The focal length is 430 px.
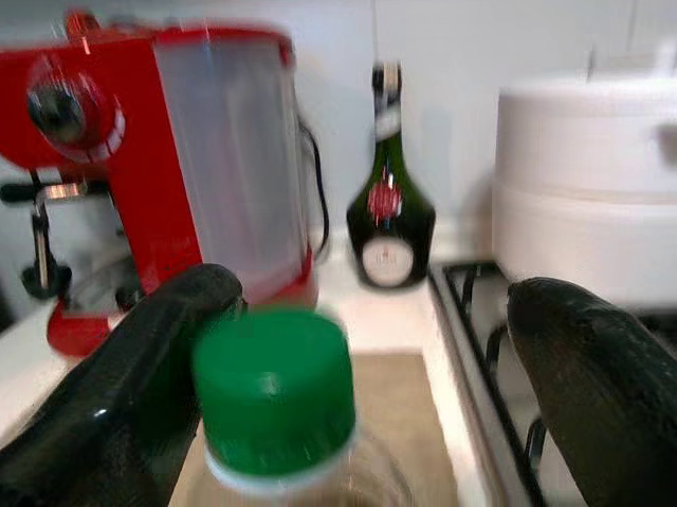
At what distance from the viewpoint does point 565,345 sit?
0.247 ft

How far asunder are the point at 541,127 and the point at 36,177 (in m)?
0.461

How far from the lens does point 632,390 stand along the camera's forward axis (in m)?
0.061

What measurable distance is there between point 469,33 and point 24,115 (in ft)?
1.421

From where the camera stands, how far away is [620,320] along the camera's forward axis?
0.070m

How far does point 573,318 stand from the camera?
74 millimetres

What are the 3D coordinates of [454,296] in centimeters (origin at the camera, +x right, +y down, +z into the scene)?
(11.9, 5.0, 43.7)

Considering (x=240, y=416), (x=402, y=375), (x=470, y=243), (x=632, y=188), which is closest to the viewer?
(x=240, y=416)

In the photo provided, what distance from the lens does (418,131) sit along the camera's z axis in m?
0.511

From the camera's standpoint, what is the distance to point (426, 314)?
0.433 m

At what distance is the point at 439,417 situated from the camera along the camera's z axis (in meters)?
0.303

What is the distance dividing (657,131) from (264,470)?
309 mm

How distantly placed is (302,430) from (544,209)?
31.1cm

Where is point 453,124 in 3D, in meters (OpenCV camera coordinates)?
(0.137, -0.147, 0.504)

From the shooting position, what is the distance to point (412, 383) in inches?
13.25

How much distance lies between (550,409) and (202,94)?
0.307 metres

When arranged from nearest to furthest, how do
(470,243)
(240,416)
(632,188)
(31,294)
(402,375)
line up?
1. (240,416)
2. (632,188)
3. (402,375)
4. (31,294)
5. (470,243)

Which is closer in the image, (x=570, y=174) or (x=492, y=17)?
(x=570, y=174)

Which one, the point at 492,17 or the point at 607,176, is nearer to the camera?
the point at 607,176

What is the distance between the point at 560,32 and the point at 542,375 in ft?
1.654

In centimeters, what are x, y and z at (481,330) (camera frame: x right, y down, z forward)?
(12.6, 7.3, 37.4)

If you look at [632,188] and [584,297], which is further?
[632,188]

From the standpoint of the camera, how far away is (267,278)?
382mm
